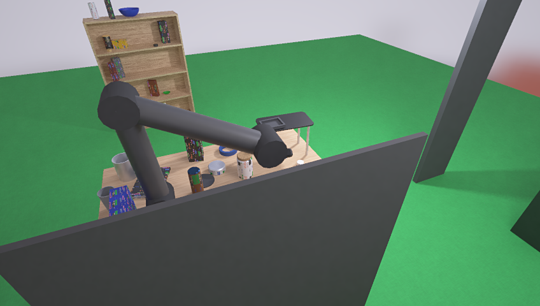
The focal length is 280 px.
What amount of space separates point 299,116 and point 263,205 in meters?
0.81

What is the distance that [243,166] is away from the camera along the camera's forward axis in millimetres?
1302

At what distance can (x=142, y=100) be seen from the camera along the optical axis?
796 mm

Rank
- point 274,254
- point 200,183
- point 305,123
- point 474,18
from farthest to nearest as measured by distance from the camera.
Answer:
1. point 474,18
2. point 305,123
3. point 200,183
4. point 274,254

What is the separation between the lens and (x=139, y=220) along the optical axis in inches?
23.77

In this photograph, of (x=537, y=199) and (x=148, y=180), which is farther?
(x=537, y=199)

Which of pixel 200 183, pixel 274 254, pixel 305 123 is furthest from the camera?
pixel 305 123

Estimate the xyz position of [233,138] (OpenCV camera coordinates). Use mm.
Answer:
(-111, -45, 855)

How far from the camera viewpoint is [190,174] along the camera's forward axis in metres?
1.19

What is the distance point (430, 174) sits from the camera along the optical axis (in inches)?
93.63

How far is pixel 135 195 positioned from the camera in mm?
1255

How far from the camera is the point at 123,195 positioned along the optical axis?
3.196ft

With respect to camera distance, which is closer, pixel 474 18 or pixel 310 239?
pixel 310 239

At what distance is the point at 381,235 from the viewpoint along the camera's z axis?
1.09 meters

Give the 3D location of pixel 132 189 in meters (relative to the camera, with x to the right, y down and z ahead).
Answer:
(-0.624, 0.166, 1.285)

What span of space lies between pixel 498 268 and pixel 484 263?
0.241ft

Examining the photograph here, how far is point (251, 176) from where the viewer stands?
53.40 inches

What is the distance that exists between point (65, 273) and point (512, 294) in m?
2.14

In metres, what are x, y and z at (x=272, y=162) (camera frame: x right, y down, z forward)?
(0.007, 0.031, 0.898)

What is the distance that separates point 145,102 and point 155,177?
0.27 meters

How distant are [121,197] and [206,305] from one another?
45.3 cm

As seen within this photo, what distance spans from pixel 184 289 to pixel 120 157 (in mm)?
821

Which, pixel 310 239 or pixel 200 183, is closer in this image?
pixel 310 239
